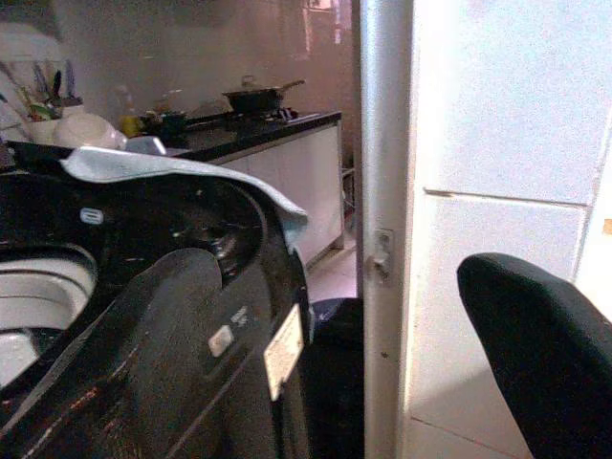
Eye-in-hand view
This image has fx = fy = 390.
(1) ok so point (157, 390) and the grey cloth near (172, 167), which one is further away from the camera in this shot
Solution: the grey cloth near (172, 167)
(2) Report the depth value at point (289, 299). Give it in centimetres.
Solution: 31.7 centimetres
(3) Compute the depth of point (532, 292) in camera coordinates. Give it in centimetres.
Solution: 7.5 centimetres
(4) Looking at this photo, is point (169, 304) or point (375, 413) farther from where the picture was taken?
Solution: point (375, 413)
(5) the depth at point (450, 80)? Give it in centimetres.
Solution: 28.0 centimetres
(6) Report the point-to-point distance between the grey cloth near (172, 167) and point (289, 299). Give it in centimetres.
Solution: 13.9 centimetres
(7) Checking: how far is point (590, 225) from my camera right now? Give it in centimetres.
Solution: 27.6 centimetres
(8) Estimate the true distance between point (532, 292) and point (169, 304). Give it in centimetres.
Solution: 7.0 centimetres
